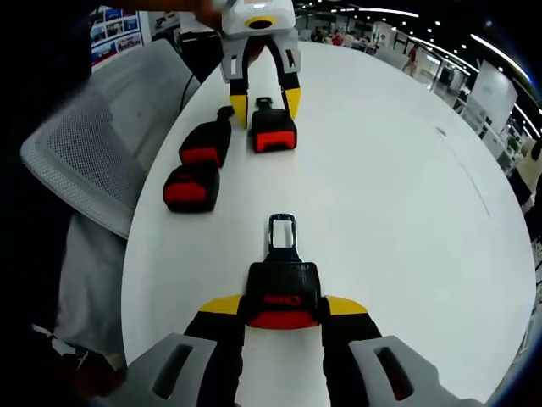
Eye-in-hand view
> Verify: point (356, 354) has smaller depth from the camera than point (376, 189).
yes
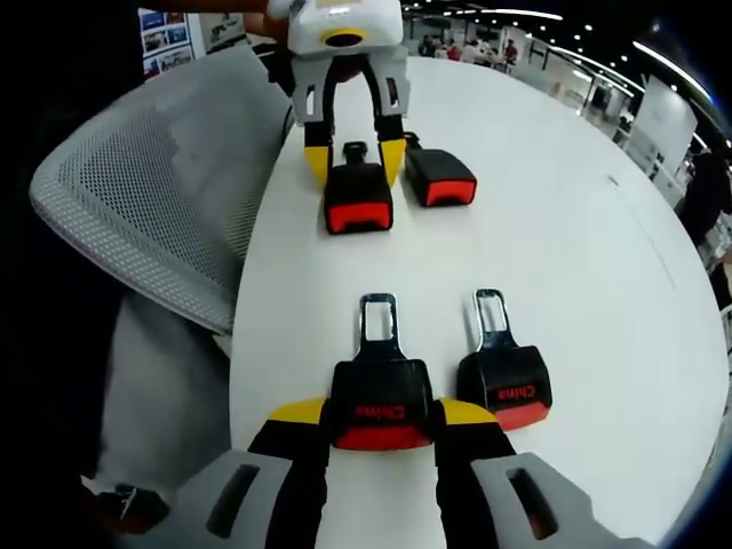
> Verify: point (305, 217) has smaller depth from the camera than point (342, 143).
yes
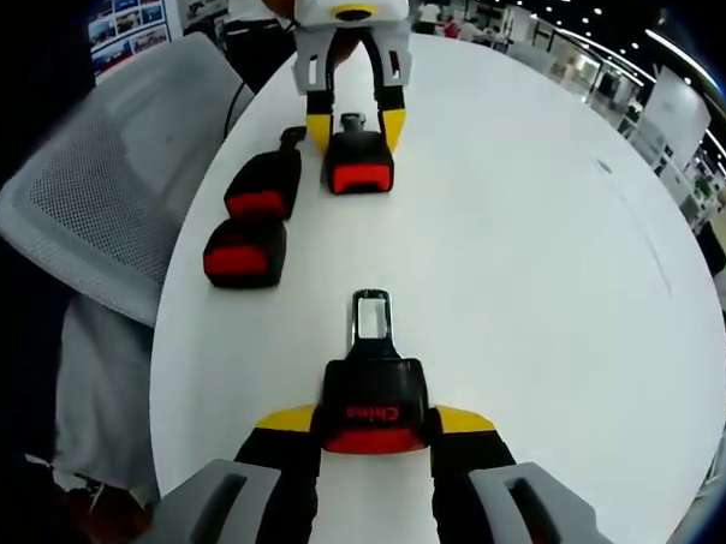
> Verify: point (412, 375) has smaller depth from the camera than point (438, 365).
yes
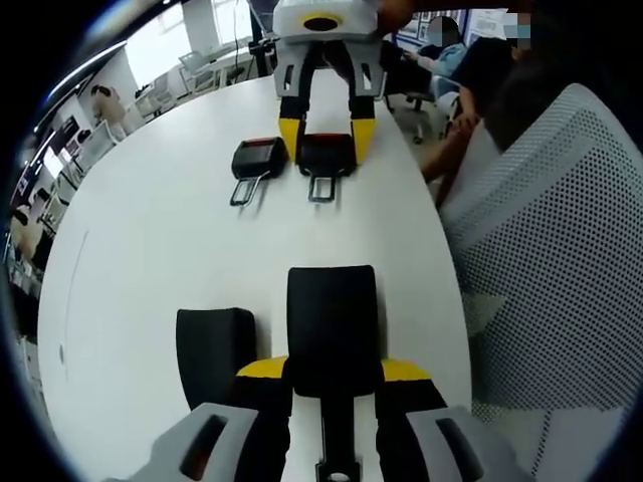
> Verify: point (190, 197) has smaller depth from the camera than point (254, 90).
yes
